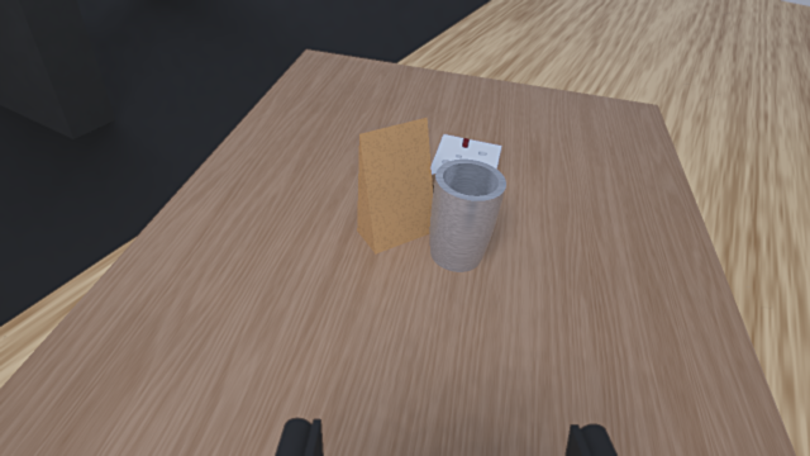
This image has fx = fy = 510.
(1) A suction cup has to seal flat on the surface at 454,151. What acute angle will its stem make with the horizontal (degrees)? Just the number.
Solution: 89
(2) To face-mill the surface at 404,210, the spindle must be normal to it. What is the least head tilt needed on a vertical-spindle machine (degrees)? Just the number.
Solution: 71
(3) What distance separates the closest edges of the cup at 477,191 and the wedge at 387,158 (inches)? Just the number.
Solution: 0.3
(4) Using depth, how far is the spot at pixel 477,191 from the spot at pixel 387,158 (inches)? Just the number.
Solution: 2.7
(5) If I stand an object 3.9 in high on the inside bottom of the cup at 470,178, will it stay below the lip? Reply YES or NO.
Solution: NO
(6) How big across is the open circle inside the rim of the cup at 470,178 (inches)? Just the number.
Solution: 1.5
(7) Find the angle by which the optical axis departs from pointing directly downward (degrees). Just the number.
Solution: 49
